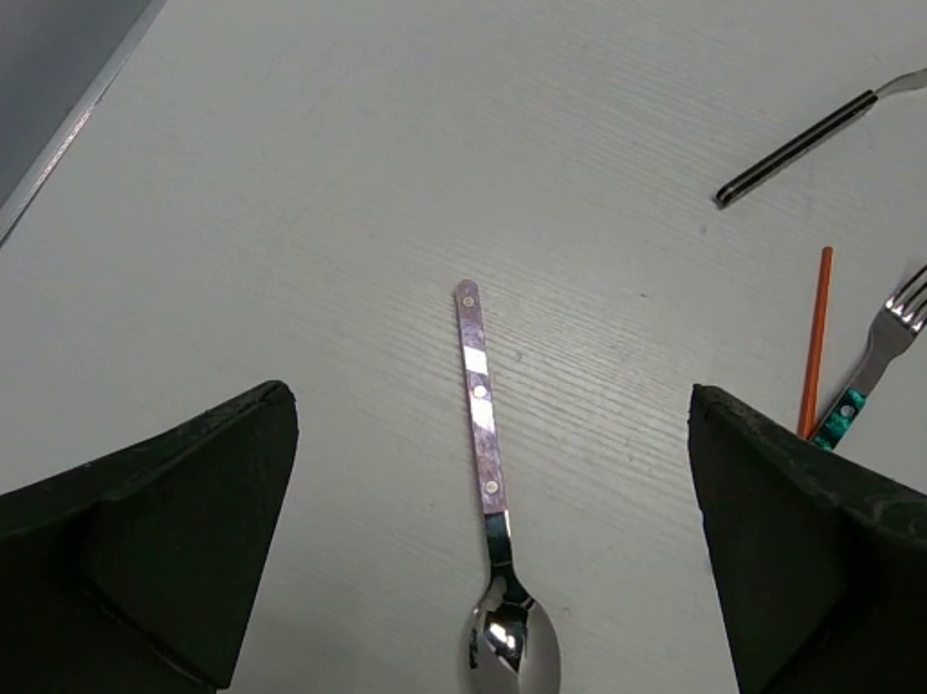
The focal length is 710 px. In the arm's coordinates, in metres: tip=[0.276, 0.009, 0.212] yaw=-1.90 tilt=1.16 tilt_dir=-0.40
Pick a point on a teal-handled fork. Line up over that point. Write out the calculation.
Teal-handled fork: pixel (899, 321)
Spot straight below the gripper: (446, 462)
Offset right in the picture ≈ 0.243 m
Offset up in the picture ≈ 0.077 m
Picture right, in the arm's axes = (cos(yaw), sin(yaw)) = (cos(-1.90), sin(-1.90)) = (-0.323, -0.946)
Picture up, in the arm's axes = (-sin(yaw), cos(yaw)) = (0.946, -0.323)
Move = offset right * picture right + offset up * picture up = 0.243 * (-0.323, -0.946) + 0.077 * (0.946, -0.323) = (-0.006, -0.255) m
Target = tip + move = (0.276, 0.009) + (-0.006, -0.255) = (0.270, -0.246) m
Distance to move = sqrt((-0.006)^2 + (-0.255)^2) = 0.255 m
Lined up already (within 0.02 m)? 0.255 >= 0.02, so no
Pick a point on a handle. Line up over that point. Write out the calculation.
Handle: pixel (774, 163)
Spot straight below the gripper: (446, 462)
Offset right in the picture ≈ 0.177 m
Offset up in the picture ≈ 0.164 m
Picture right, in the arm's axes = (cos(yaw), sin(yaw)) = (cos(-1.90), sin(-1.90)) = (-0.323, -0.946)
Picture up, in the arm's axes = (-sin(yaw), cos(yaw)) = (0.946, -0.323)
Move = offset right * picture right + offset up * picture up = 0.177 * (-0.323, -0.946) + 0.164 * (0.946, -0.323) = (0.098, -0.220) m
Target = tip + move = (0.276, 0.009) + (0.098, -0.220) = (0.374, -0.211) m
Distance to move = sqrt(0.098^2 + (-0.220)^2) = 0.241 m
Lined up already (within 0.02 m)? 0.241 >= 0.02, so no
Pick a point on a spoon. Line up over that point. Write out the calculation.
Spoon: pixel (514, 649)
Spot straight below the gripper: (446, 462)
Offset right in the picture ≈ 0.030 m
Offset up in the picture ≈ -0.079 m
Picture right, in the arm's axes = (cos(yaw), sin(yaw)) = (cos(-1.90), sin(-1.90)) = (-0.323, -0.946)
Picture up, in the arm's axes = (-sin(yaw), cos(yaw)) = (0.946, -0.323)
Move = offset right * picture right + offset up * picture up = 0.030 * (-0.323, -0.946) + (-0.079) * (0.946, -0.323) = (-0.084, -0.003) m
Target = tip + move = (0.276, 0.009) + (-0.084, -0.003) = (0.192, 0.006) m
Distance to move = sqrt((-0.084)^2 + (-0.003)^2) = 0.084 m
Lined up already (within 0.02 m)? 0.084 >= 0.02, so no
